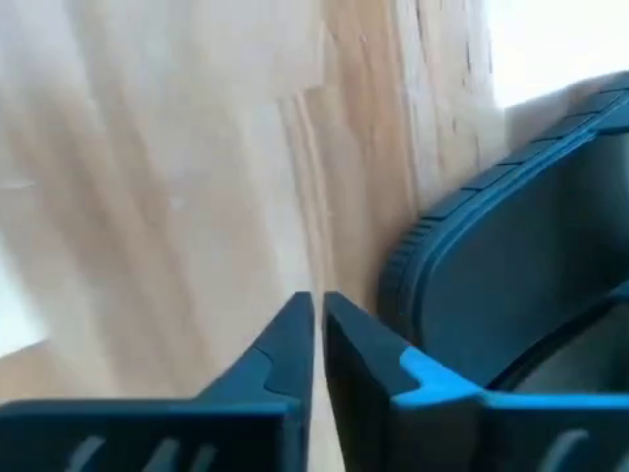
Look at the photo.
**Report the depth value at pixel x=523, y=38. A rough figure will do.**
21 cm or so.

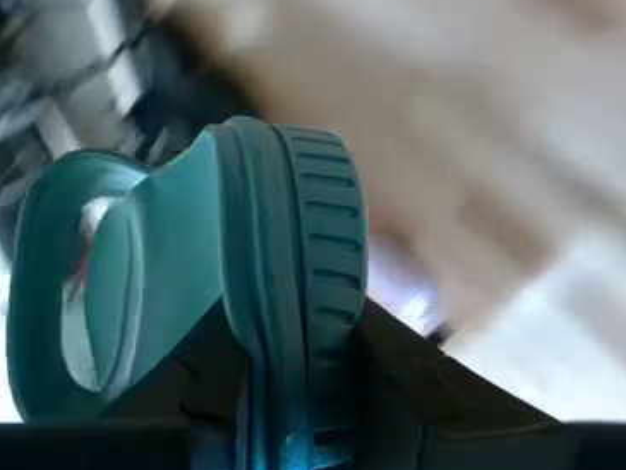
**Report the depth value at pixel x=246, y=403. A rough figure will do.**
7 cm or so.

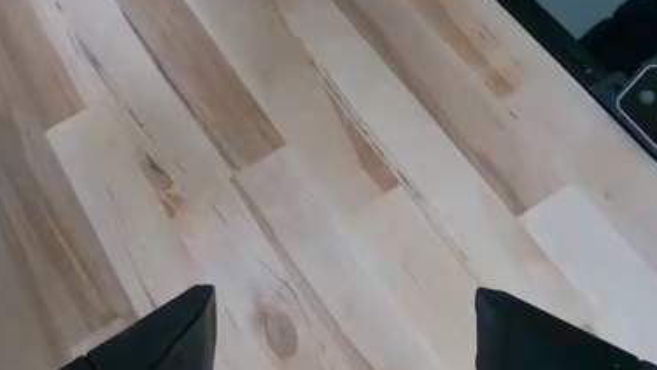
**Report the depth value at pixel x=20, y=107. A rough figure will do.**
39 cm or so.

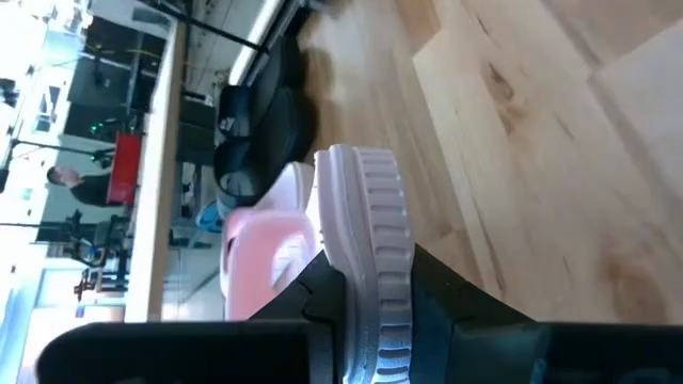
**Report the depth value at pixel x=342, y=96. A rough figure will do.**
37 cm or so.

